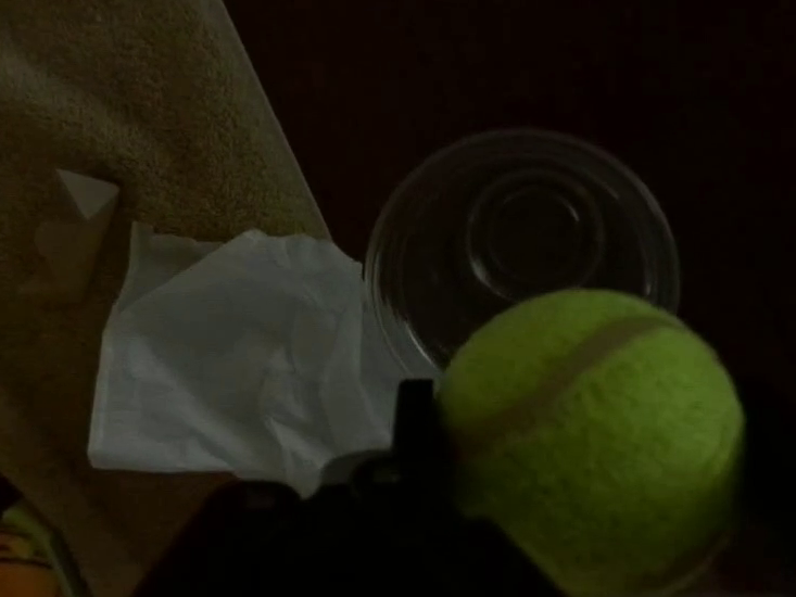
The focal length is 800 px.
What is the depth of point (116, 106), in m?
0.352
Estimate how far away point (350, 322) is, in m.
0.331
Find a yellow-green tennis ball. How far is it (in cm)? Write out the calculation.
Location: (590, 408)
Endpoints: (471, 337), (725, 537)
Span in pixels = √((725 - 471)² + (537 - 337)²) = 323 px
Physical span ≈ 5.8 cm
Depth = focal length × physical span / span in pixels = 800 × 5.8 / 323 = 14.4 cm
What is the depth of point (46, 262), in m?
0.363
